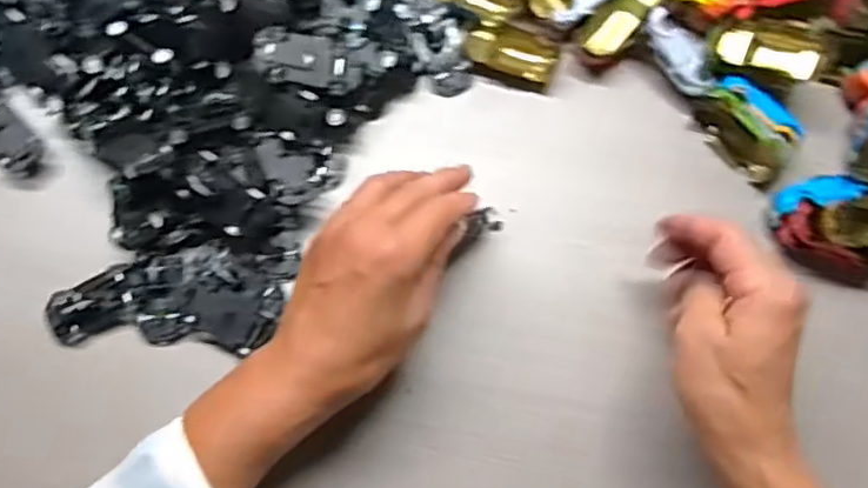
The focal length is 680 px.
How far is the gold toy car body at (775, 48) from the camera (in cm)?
43.1
